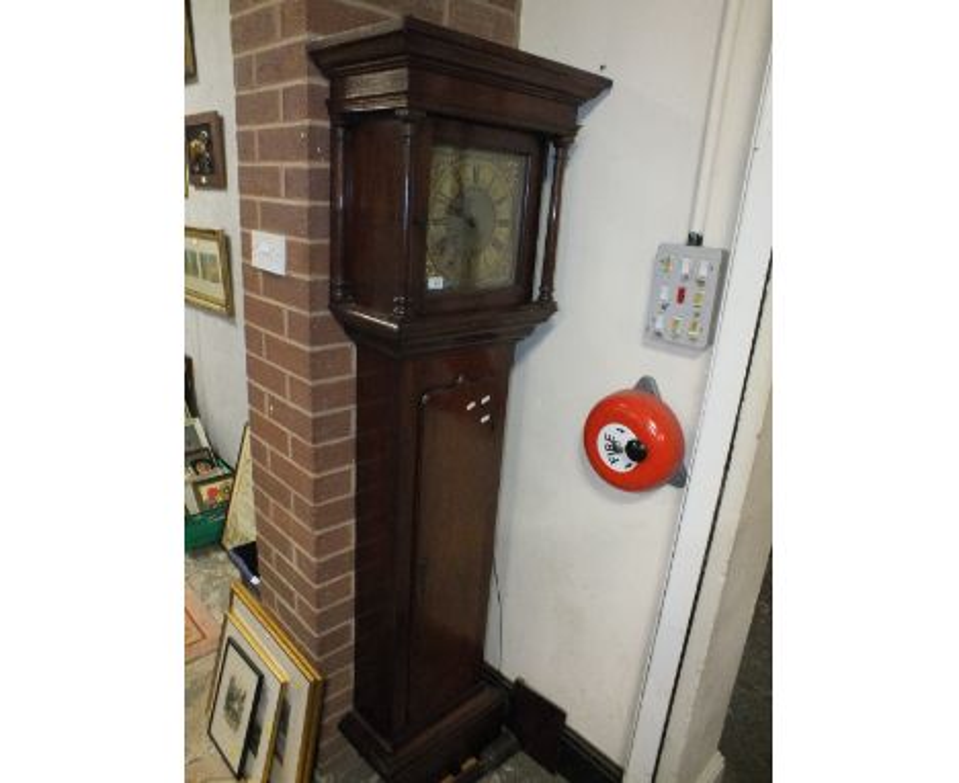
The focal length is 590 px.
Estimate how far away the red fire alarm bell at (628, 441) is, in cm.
128.6
